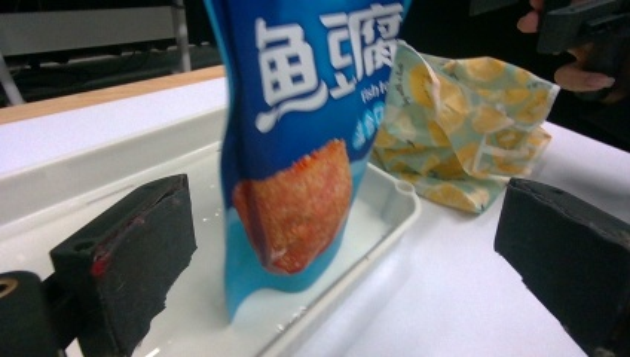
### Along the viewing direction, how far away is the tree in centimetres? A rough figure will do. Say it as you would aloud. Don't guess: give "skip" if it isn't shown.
skip

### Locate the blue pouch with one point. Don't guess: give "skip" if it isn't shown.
column 297, row 148

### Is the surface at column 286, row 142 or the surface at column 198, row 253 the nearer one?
the surface at column 286, row 142

